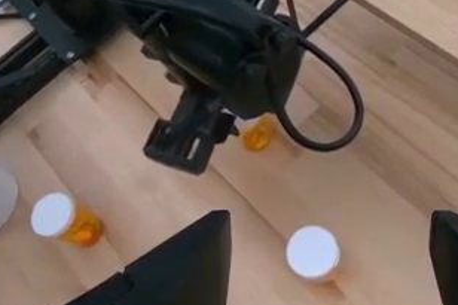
Determine the physical width of the white cap at pixel 313,247. Tell me briefly.
My estimate is 0.04 m.
is the orange white-capped bottle at pixel 64,222 over 0.03 m wide
Yes
How much length does the orange white-capped bottle at pixel 64,222 have? Tell me briefly.
About 0.07 m.
